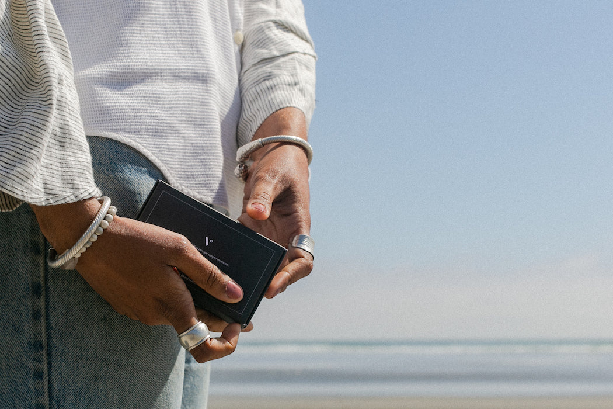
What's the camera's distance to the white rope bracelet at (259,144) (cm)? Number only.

71.4

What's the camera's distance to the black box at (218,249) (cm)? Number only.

62.4

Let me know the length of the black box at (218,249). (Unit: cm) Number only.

12.4

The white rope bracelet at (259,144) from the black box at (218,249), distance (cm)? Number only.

13.2

